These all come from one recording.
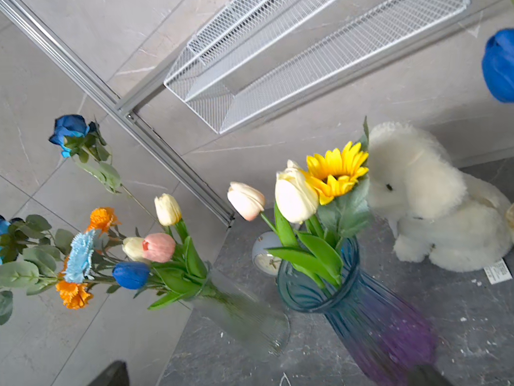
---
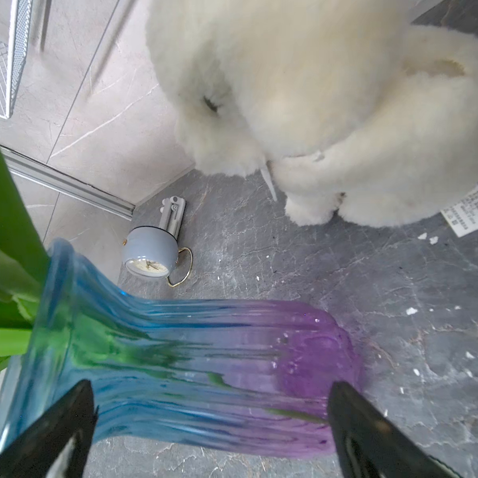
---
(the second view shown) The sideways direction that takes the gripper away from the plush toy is left.
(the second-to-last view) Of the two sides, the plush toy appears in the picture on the right.
